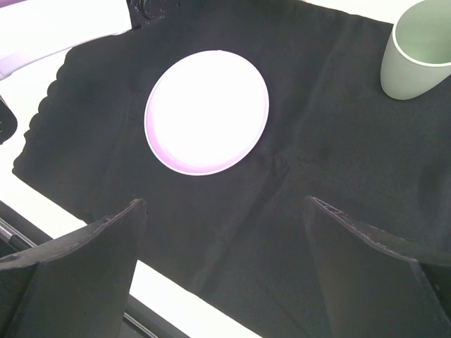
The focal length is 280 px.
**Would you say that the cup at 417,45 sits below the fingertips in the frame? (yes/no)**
no

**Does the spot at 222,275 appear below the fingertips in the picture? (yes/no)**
yes

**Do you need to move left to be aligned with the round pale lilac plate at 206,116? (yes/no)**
yes

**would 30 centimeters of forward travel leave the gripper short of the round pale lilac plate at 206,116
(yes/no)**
no

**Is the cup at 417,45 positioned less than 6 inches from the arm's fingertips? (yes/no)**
no

